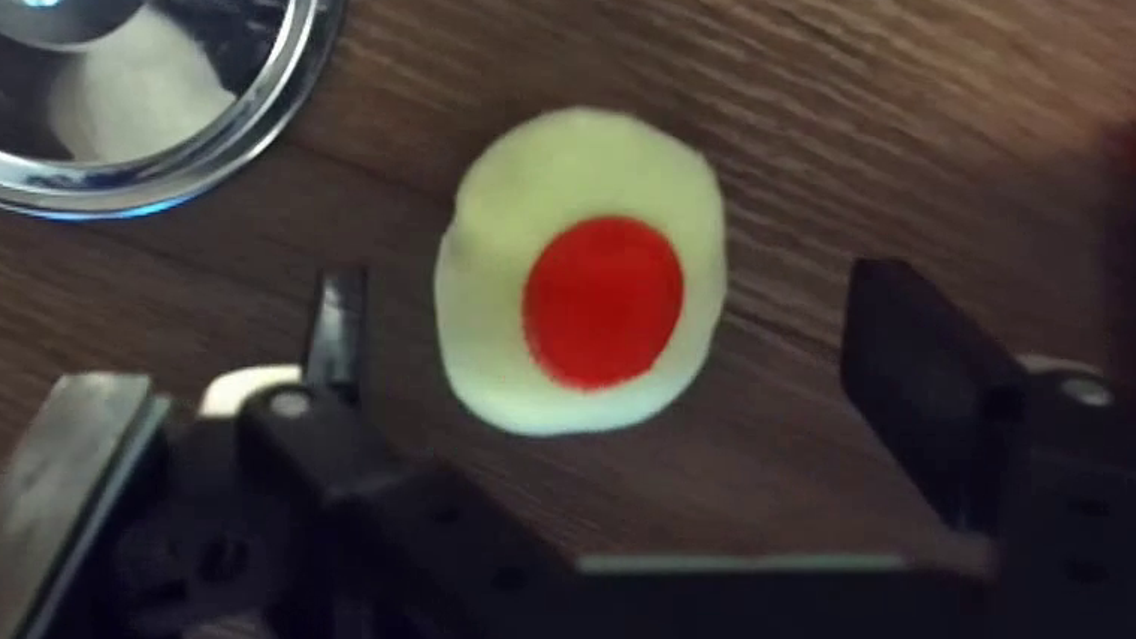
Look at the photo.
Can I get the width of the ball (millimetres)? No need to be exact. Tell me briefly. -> To grasp the ball, the gripper must open about 49 mm.
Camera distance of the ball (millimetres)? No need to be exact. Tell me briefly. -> The ball is at a depth of 177 mm.
